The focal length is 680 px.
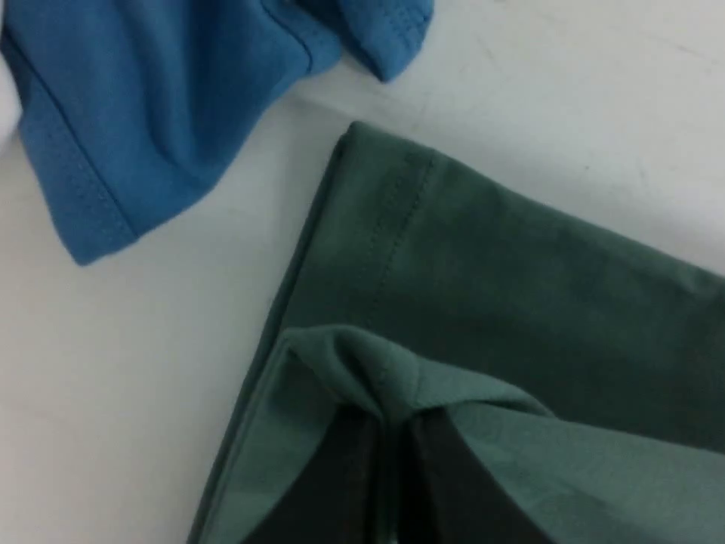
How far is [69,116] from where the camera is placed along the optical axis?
0.141m

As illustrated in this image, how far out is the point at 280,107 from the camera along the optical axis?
0.172 m

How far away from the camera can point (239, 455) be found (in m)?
0.170

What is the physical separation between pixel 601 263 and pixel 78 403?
0.142m

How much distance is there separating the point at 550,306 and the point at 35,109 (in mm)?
134

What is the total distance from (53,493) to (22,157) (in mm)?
83

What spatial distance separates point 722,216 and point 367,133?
10.5 cm

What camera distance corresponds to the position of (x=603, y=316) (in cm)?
19.0

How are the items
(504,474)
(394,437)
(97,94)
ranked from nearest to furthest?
1. (394,437)
2. (97,94)
3. (504,474)

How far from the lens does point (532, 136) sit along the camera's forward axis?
0.183m

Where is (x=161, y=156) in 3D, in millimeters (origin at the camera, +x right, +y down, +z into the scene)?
(-44, -26, 152)

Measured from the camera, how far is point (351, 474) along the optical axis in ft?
0.290

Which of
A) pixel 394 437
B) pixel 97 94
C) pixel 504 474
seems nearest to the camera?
pixel 394 437

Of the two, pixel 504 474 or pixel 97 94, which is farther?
pixel 504 474

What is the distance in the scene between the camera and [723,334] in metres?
0.194

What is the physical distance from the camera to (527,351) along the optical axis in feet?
0.616

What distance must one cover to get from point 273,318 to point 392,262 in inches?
1.34

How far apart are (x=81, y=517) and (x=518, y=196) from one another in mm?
140

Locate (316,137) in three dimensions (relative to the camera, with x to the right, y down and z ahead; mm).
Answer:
(-12, -34, 174)

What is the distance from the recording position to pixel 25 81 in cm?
13.6

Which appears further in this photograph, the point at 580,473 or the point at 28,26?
the point at 580,473

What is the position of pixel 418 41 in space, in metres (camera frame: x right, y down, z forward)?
(0.014, -0.057, 0.169)

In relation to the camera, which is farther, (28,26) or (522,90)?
(522,90)
